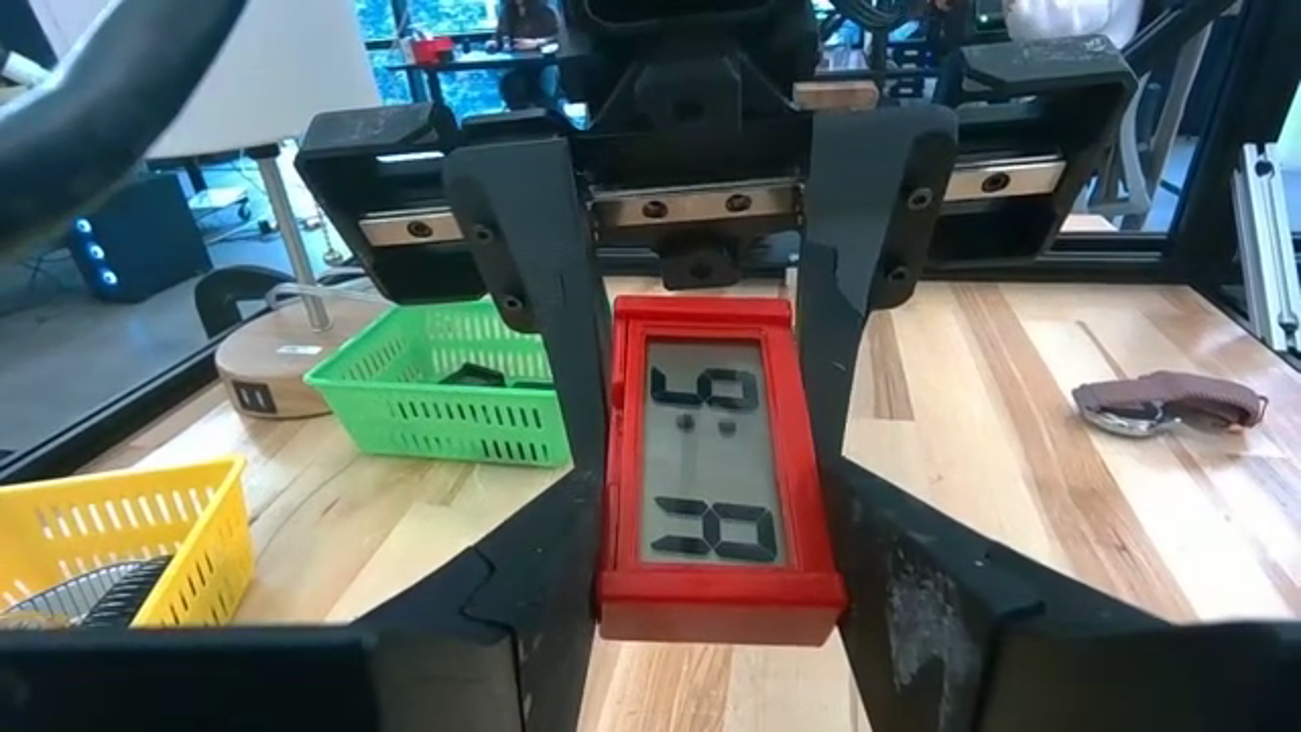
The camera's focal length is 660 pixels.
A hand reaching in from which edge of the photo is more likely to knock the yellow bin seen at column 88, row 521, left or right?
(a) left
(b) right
a
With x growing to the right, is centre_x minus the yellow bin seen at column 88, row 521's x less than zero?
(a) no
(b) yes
a
